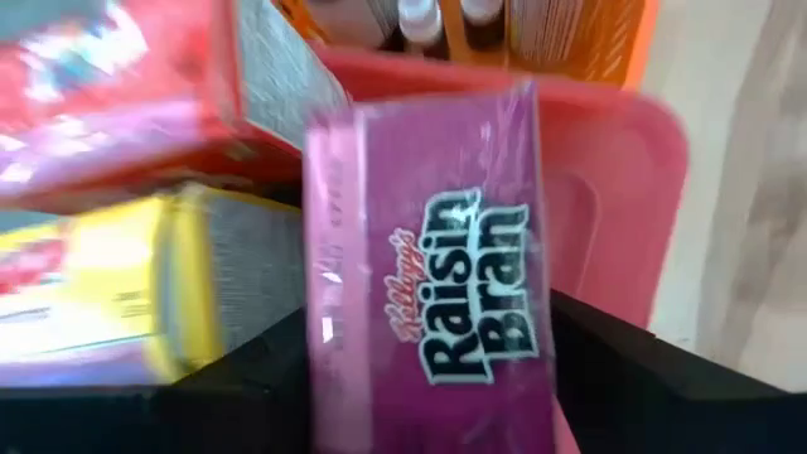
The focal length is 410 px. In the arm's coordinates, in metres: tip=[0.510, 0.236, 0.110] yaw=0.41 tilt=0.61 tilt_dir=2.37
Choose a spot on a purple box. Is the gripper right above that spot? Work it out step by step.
Purple box: at (434, 252)
Spot straight below the gripper: (444, 302)
Gap right in the image: about 0.007 m, ignoring height (the point only appears left of the landing spot because of the viewpoint)
Gap up in the image: about 0.007 m
Image right, in the arm's axes = (cos(yaw), sin(yaw)) = (cos(0.41), sin(0.41)) = (0.917, 0.399)
Image up, in the arm's axes = (-sin(yaw), cos(yaw)) = (-0.399, 0.917)
Move = gap right * image right + gap up * image up = 0.007 * (0.917, 0.399) + 0.007 * (-0.399, 0.917) = (0.004, 0.009) m
New position = tip + move = (0.510, 0.236) + (0.004, 0.009) = (0.514, 0.245) m
Length of the move = sqrt(0.004^2 + 0.009^2) = 0.010 m
Lined up (within 0.02 m)? 0.010 < 0.02, so yes
